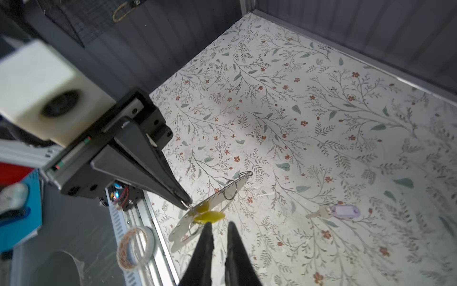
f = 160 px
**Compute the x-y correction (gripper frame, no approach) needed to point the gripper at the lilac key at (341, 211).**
You'd move 24.5 cm right and 18.1 cm down.

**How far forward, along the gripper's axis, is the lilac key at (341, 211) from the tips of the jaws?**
Around 17.2 cm to go.

